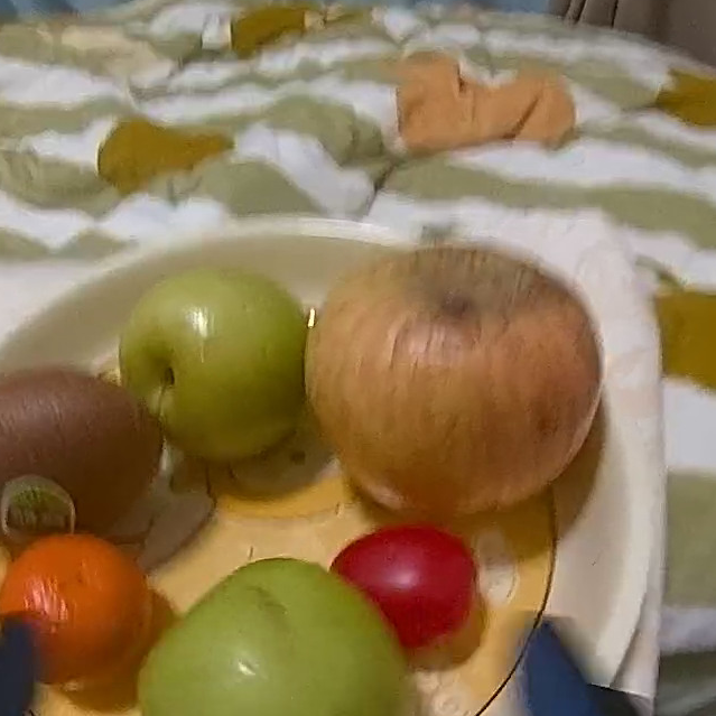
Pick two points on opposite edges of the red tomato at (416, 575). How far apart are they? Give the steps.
Actual size ~ 2.9 cm
Edge pixels: (376, 530), (462, 626)
Size in pixels = sqrt((462 - 376)**2 + (626 - 530)**2) = 129 px
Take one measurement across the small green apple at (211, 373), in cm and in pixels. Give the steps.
Actual size ~ 5.3 cm
Edge pixels: (209, 465), (215, 269)
Size in pixels = sqrt((215 - 209)**2 + (465 - 269)**2) = 196 px
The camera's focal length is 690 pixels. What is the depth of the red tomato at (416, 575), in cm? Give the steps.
Distance = focal length * actual size / size in pixels = 690 * 2.9 / 129 = 15.5 cm
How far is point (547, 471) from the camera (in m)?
0.147
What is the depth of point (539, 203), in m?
0.597
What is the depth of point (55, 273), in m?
0.292
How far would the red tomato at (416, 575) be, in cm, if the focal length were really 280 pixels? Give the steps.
Distance = focal length * actual size / size in pixels = 280 * 2.9 / 129 = 6.3 cm
